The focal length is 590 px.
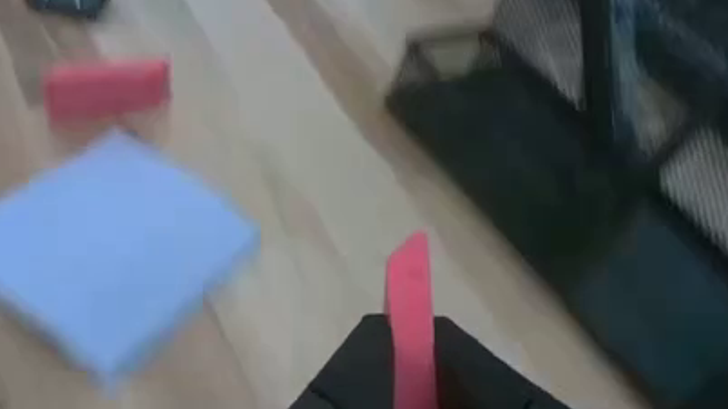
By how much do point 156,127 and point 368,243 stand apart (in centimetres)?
10.1

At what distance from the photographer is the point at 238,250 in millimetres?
215

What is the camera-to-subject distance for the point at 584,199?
272 millimetres

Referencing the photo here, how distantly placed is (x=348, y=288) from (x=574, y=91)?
0.483 feet

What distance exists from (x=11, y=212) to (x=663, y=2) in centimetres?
26.1

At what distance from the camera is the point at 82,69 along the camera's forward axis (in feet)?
0.749

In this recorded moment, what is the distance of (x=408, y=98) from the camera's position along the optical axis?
28.0cm

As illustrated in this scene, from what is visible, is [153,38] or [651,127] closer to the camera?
[651,127]

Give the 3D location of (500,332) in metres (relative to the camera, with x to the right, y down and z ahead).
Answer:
(0.053, 0.049, 0.226)

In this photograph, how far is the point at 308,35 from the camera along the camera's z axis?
0.316 meters

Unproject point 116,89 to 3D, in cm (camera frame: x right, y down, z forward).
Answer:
(-10.0, -4.6, 23.7)

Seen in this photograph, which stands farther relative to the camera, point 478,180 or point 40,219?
point 478,180

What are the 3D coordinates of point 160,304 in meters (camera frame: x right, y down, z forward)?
(-0.067, 0.033, 0.191)

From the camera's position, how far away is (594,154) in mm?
274

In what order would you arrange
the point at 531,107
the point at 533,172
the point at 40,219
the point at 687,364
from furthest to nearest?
the point at 531,107
the point at 533,172
the point at 687,364
the point at 40,219

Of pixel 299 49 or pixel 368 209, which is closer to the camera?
pixel 368 209

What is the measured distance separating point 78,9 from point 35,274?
14.4cm

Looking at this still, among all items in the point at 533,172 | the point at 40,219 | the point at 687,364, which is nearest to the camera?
the point at 40,219

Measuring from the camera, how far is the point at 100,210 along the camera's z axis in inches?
8.23

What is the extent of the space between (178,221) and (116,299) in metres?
0.039

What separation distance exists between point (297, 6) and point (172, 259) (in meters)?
0.184

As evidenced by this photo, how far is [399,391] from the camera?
0.084m

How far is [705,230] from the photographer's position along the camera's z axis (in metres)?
0.294
